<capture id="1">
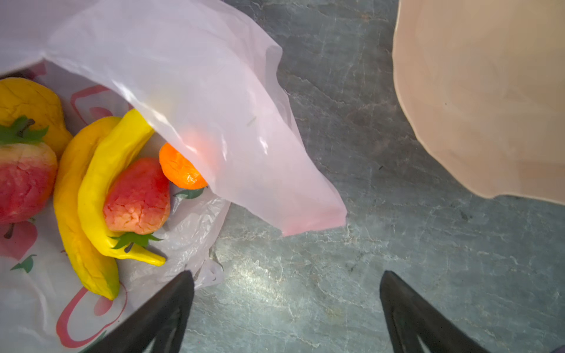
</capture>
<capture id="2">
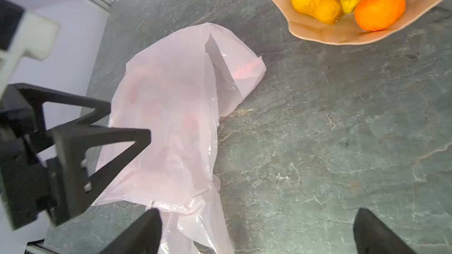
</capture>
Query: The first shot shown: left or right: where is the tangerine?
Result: Left
